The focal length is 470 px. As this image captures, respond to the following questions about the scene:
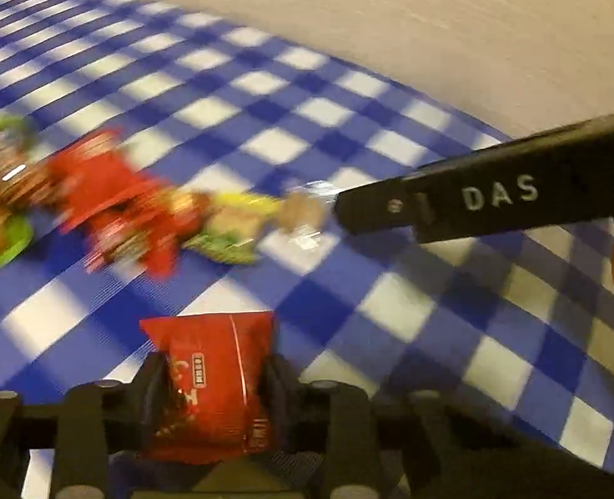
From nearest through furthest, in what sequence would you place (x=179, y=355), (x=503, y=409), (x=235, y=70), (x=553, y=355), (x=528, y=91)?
(x=179, y=355)
(x=503, y=409)
(x=553, y=355)
(x=528, y=91)
(x=235, y=70)

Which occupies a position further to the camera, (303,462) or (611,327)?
(611,327)

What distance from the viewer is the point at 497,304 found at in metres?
0.220

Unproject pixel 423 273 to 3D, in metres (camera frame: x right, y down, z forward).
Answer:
(0.058, 0.012, 0.226)

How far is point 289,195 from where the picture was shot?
9.25 inches

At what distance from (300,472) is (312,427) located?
0.069 metres

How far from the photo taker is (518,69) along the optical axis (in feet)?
0.978

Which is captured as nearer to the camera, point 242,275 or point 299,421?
point 299,421

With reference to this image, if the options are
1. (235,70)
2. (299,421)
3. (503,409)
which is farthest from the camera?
(235,70)

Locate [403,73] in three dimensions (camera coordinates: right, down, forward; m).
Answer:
(0.082, -0.139, 0.354)

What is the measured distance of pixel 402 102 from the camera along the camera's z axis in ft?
1.096

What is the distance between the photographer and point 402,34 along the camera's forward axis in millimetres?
332

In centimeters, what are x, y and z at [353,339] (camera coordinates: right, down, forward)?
(2.0, 3.8, 19.6)

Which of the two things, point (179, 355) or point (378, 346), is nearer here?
point (179, 355)

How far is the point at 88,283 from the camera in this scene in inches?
7.65

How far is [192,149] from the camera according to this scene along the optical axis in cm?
26.6

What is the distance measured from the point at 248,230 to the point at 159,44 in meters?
0.239

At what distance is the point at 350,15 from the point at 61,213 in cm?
26.8

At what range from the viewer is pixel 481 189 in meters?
0.126

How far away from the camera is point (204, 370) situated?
0.453 ft

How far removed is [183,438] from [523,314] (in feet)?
0.573

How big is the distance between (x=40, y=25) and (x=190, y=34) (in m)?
0.169

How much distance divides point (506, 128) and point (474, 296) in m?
0.173
